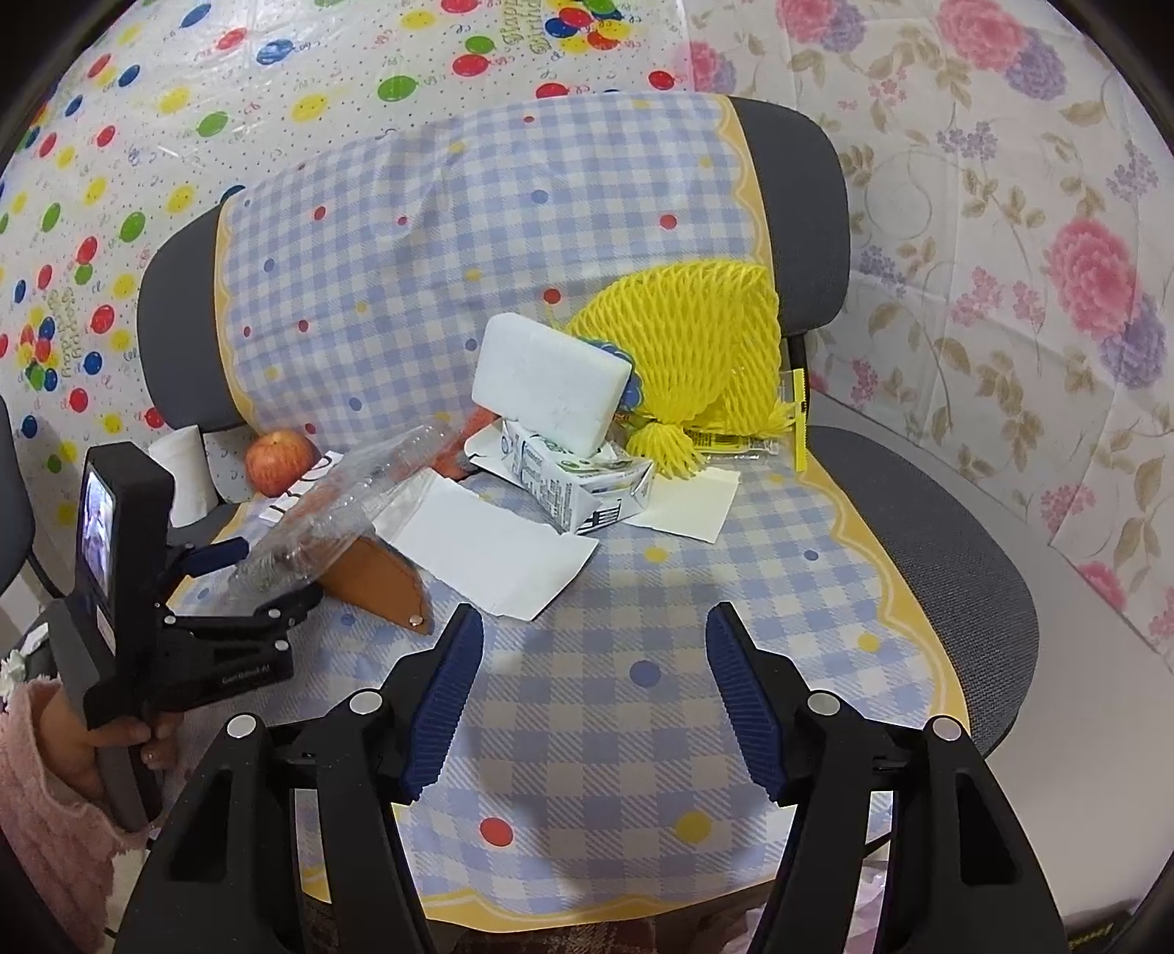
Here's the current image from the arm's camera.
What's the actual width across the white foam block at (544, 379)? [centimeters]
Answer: 7.1 centimeters
